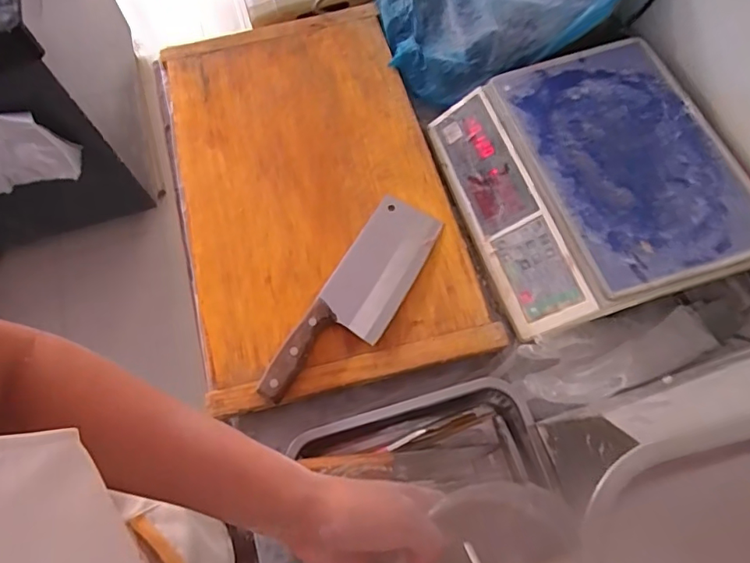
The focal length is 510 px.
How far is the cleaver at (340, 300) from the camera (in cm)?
63.6
